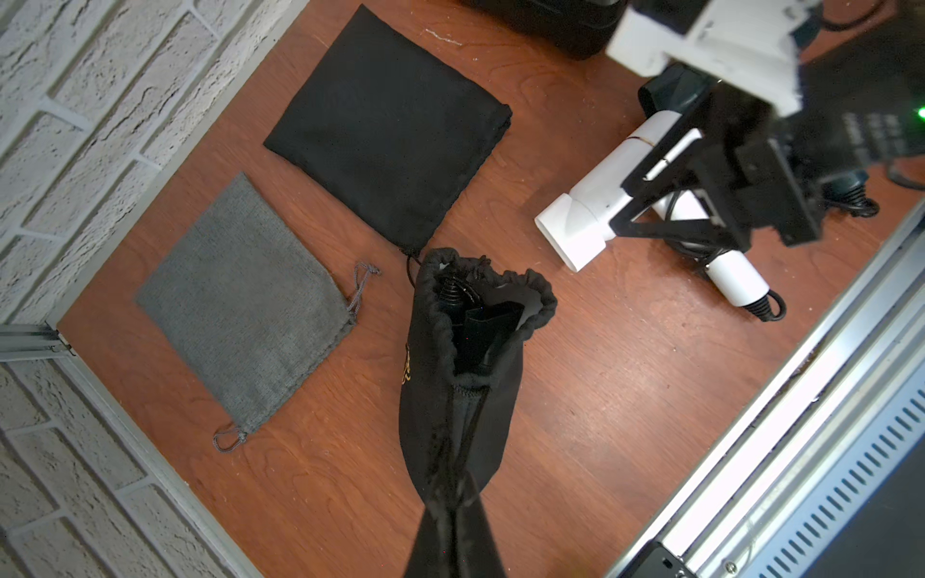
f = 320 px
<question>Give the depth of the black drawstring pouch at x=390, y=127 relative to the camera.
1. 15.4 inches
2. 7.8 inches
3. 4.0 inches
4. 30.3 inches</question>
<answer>1</answer>
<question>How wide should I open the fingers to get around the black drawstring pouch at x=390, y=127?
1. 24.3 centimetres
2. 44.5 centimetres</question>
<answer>1</answer>
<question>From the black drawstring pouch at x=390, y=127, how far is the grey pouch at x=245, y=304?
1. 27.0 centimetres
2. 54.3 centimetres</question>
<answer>1</answer>
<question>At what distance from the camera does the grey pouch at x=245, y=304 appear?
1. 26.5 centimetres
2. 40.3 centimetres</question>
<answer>2</answer>
